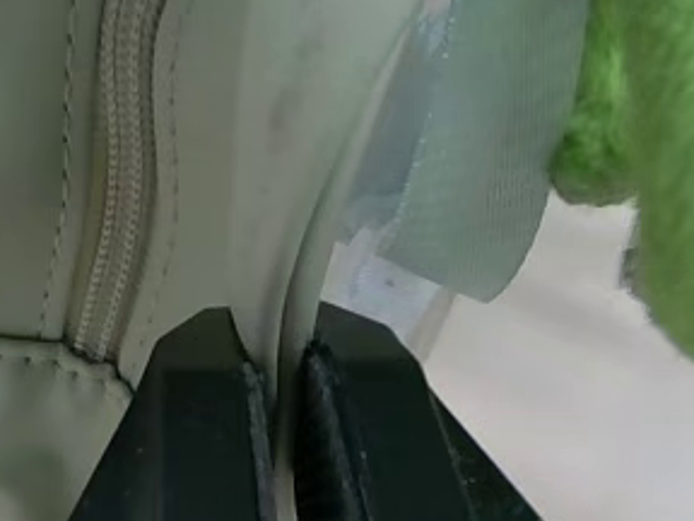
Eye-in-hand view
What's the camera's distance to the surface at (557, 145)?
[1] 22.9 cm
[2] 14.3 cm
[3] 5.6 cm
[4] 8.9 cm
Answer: [2] 14.3 cm
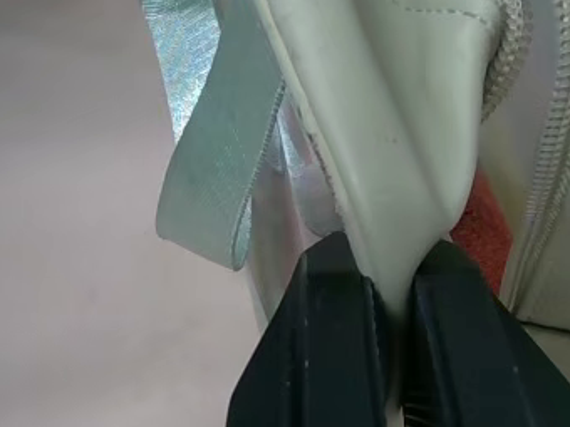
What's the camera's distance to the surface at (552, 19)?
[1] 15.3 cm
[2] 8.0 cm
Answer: [2] 8.0 cm
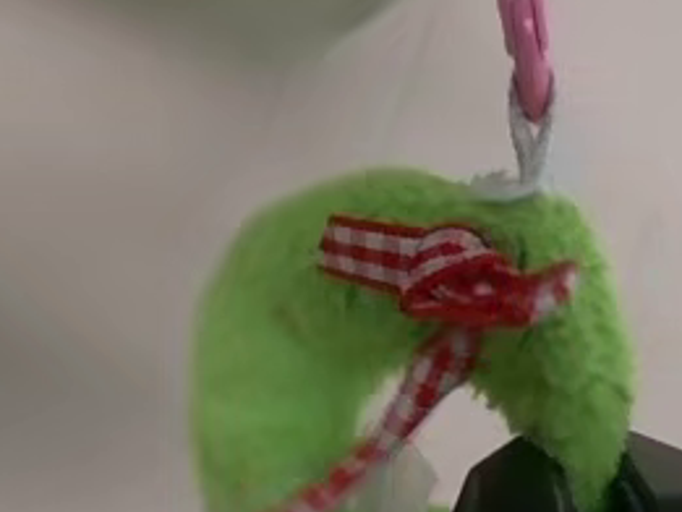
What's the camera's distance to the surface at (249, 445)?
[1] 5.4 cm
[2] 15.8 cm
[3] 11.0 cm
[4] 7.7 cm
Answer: [3] 11.0 cm
